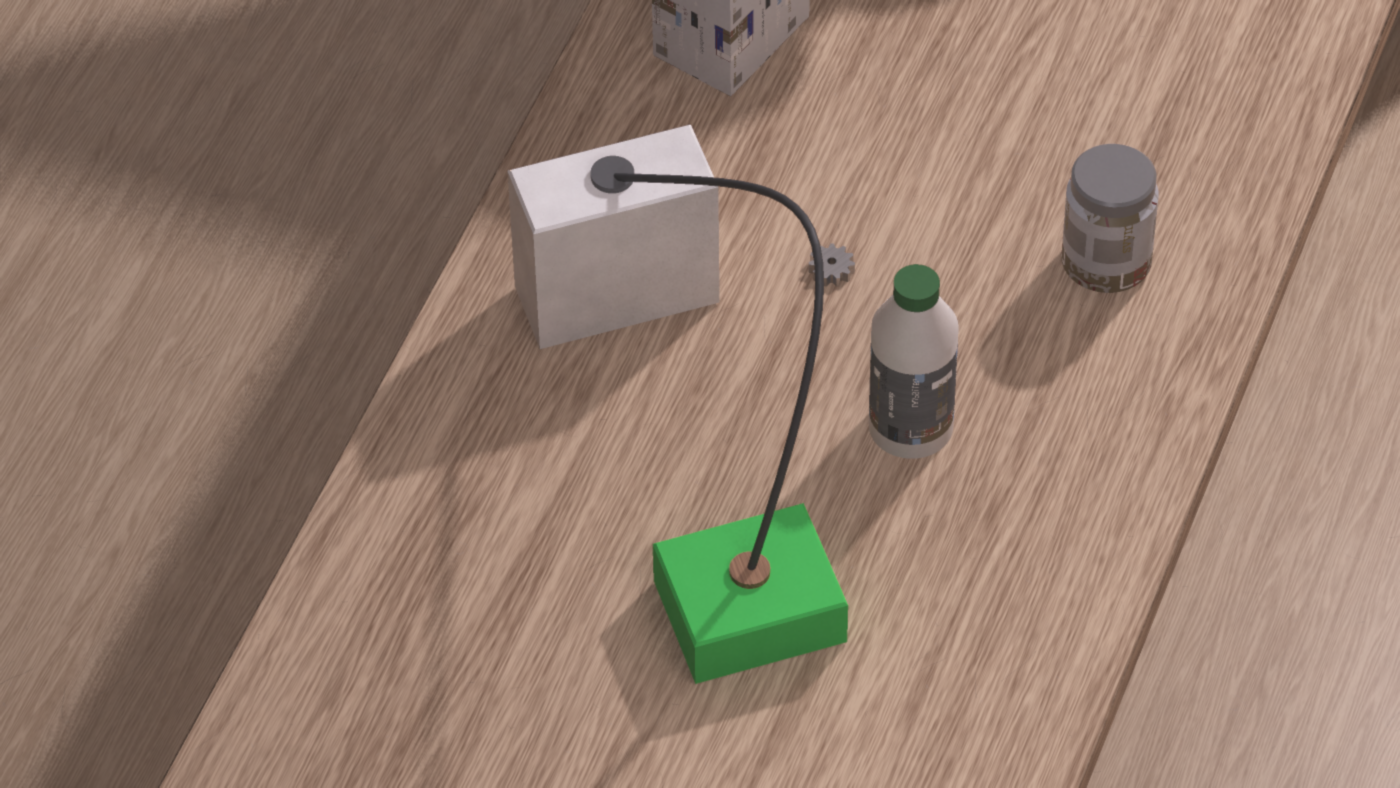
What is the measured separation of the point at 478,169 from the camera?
415.5cm

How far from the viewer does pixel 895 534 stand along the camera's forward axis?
3.121 metres

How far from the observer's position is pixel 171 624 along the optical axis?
12.622 ft

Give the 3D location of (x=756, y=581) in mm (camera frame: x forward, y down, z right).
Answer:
(3037, 120, 36)

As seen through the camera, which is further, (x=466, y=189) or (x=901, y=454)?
(x=466, y=189)

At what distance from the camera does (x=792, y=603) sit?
9.948ft

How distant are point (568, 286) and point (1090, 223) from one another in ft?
1.163

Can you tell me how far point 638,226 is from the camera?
10.357 feet

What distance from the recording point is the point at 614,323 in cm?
322.6

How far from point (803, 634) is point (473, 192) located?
1.175 m

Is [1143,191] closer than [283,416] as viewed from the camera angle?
Yes

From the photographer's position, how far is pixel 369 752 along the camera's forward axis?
3016 mm

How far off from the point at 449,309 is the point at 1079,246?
433mm

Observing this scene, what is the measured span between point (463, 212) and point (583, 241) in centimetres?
98.3

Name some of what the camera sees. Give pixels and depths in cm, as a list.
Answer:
- bottle [913,367]: 308.6 cm

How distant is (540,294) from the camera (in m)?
3.178

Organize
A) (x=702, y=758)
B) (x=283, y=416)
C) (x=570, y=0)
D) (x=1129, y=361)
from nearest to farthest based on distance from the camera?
(x=702, y=758) < (x=1129, y=361) < (x=283, y=416) < (x=570, y=0)

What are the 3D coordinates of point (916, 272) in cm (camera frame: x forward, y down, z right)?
(306.8, -7.9, 14.0)
